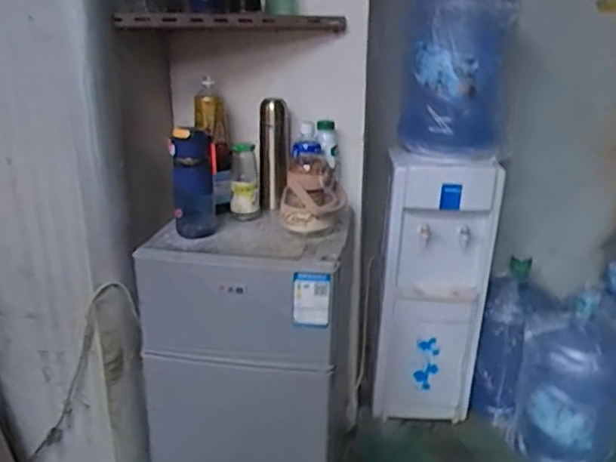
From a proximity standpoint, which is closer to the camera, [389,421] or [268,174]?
[268,174]

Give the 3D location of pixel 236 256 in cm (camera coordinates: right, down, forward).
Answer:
(-12.9, 4.6, 108.2)

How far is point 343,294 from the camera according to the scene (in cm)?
137.3

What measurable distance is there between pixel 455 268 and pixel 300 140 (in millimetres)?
556

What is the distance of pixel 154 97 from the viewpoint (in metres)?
1.162

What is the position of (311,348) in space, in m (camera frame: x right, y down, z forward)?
(0.006, 0.211, 1.078)

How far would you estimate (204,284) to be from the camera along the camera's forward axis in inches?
41.72

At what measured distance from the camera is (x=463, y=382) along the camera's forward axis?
164.2 cm

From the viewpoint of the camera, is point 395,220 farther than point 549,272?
No

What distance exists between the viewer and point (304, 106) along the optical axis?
1.332m

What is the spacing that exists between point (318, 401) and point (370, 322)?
0.554 meters

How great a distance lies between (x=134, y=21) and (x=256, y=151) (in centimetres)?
37.7

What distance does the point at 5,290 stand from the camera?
116.9cm

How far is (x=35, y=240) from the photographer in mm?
1129

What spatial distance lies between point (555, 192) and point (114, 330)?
1.411 metres

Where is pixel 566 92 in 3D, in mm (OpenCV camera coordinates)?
(795, -426, 1846)

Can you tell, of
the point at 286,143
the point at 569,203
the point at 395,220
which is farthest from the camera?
the point at 569,203

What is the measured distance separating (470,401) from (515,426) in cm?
14.8

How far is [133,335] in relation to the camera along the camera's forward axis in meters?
1.157

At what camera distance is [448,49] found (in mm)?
1382

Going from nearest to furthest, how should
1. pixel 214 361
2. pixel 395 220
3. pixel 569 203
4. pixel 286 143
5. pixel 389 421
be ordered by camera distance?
1. pixel 214 361
2. pixel 286 143
3. pixel 395 220
4. pixel 389 421
5. pixel 569 203

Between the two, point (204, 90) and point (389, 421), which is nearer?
point (204, 90)

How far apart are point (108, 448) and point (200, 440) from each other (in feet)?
0.821
